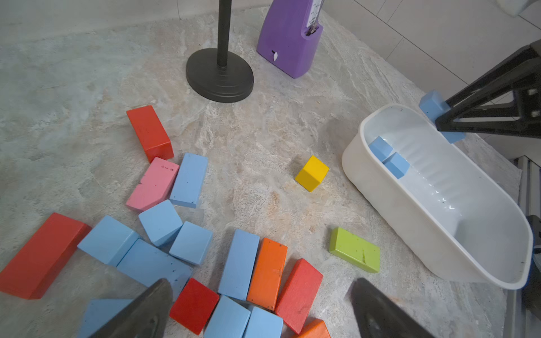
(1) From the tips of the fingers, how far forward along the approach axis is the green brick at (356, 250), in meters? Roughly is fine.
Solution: 0.10 meters.
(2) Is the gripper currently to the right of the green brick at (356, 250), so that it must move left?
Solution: No.
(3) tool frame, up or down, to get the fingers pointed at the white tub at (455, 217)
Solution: Down.
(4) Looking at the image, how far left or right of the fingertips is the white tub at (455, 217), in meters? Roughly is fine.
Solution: 0.32 meters to the right.
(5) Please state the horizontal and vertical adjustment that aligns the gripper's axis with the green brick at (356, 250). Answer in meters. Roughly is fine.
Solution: 0.11 meters to the right; 0.09 meters down.
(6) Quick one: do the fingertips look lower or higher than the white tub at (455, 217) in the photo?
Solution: Lower.
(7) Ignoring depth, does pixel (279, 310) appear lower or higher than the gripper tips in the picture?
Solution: Lower.
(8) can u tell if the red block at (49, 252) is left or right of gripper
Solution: Left.
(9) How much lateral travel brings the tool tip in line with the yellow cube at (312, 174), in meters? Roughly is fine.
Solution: 0.06 meters to the right.
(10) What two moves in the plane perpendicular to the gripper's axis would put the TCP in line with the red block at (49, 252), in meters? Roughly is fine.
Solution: 0.18 meters to the left; 0.03 meters down.
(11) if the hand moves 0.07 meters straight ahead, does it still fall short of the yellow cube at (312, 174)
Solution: Yes.
